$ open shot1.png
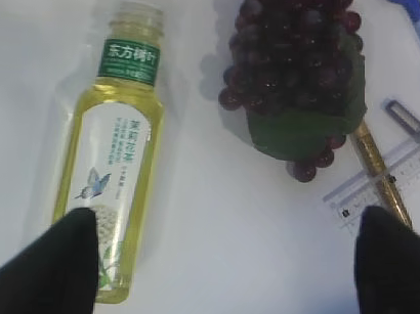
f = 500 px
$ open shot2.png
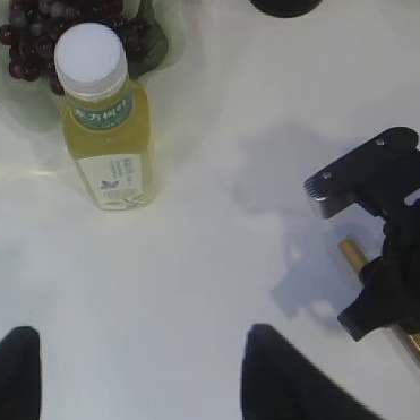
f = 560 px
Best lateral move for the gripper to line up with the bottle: left.
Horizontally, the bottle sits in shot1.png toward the left.
